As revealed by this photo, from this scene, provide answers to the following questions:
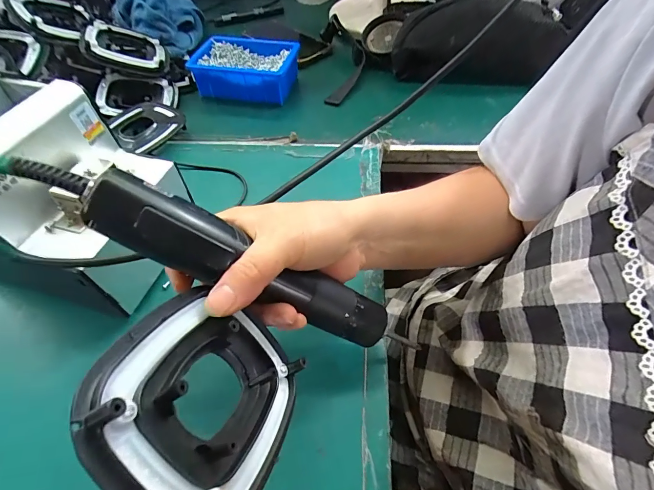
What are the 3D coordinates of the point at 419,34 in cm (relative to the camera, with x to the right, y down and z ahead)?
(13.8, -31.4, 52.0)

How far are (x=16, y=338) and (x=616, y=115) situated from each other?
0.480 m

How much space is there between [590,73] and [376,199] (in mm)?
158

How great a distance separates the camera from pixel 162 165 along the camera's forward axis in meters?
0.320

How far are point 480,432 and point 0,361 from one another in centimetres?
42.7

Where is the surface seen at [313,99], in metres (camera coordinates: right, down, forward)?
(-0.021, -0.219, 0.528)

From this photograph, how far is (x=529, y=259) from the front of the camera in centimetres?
27.7

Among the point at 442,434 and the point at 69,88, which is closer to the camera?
the point at 69,88

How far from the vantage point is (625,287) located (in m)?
0.196

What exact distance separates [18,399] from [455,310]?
41.1 cm

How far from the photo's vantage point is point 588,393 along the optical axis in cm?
21.3

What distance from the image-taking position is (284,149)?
0.452m

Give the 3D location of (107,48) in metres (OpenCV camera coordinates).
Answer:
(-0.310, -0.277, 0.493)

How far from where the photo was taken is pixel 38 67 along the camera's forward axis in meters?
0.468

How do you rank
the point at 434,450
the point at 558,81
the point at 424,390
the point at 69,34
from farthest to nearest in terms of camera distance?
1. the point at 69,34
2. the point at 424,390
3. the point at 434,450
4. the point at 558,81

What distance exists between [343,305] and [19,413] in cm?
26.4

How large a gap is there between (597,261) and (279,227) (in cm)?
19.4

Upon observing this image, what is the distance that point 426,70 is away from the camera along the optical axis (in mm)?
545

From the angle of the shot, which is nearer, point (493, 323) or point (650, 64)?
point (650, 64)

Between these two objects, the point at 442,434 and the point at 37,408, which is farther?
the point at 442,434

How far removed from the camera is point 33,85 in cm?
29.2

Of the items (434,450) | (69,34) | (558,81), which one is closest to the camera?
(558,81)

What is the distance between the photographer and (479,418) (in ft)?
1.105
